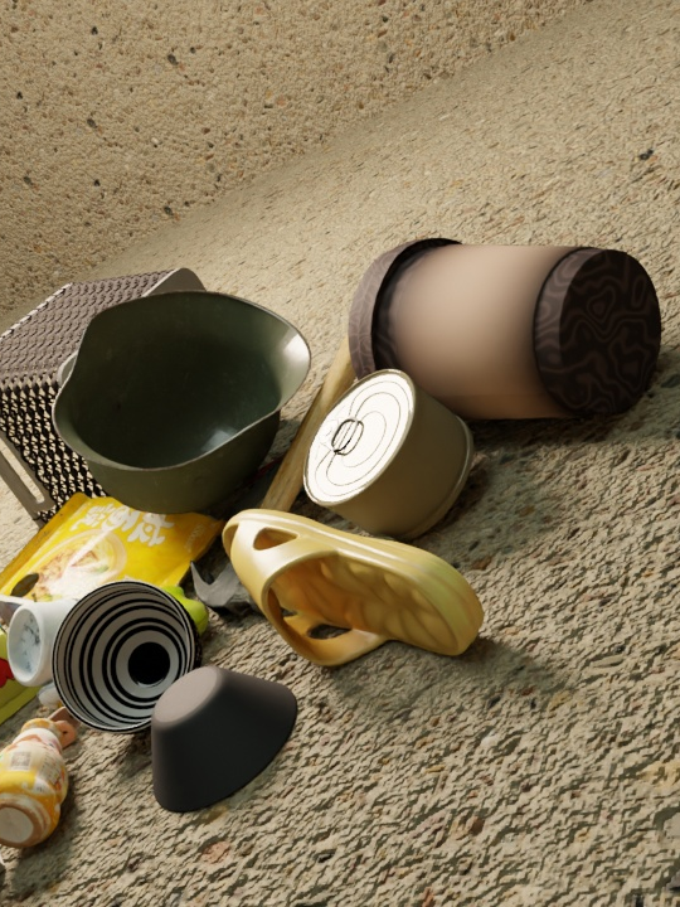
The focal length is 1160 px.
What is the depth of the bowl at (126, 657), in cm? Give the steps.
Opposite edges: (126, 580), (126, 733)
True size across the line of sight ≈ 12.3 cm
Size in pixels = 733 − 580 = 153 px
Depth = focal length × true size / size in pixels = 1160 × 12.3 / 153 = 93.3 cm
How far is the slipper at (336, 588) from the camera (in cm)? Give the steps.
Opposite edges: (224, 548), (483, 619)
True size across the line of sight ≈ 19.3 cm
Size in pixels = √((483 − 224)² + (619 − 548)²) = 269 px
Depth = focal length × true size / size in pixels = 1160 × 19.3 / 269 = 83.2 cm
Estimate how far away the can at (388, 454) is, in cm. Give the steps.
Opposite edges: (406, 373), (325, 508)
True size across the line of sight ≈ 13.1 cm
Size in pixels = √((406 − 325)² + (508 − 373)²) = 157 px
Depth = focal length × true size / size in pixels = 1160 × 13.1 / 157 = 96.8 cm
